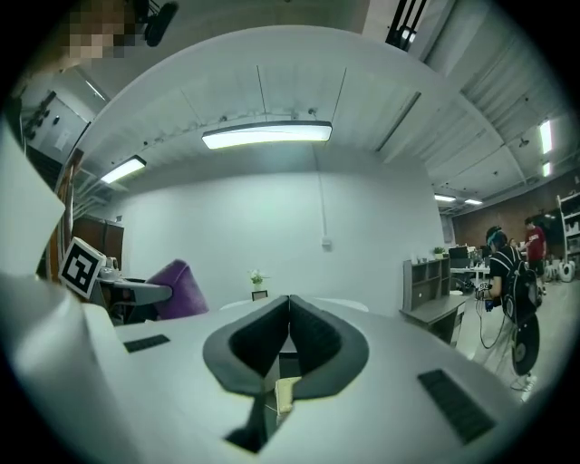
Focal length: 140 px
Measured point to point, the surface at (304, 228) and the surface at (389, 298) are 1.3 m apart.
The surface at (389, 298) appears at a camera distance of 1.3 m.
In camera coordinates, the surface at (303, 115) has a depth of 1.2 m.
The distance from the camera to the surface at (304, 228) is 1.5 m.
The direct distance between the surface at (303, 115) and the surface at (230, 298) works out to 2.1 m.
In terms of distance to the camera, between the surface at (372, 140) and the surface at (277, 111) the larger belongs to the surface at (372, 140).
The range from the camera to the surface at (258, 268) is 1.4 m.
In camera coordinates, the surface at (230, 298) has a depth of 1.4 m.
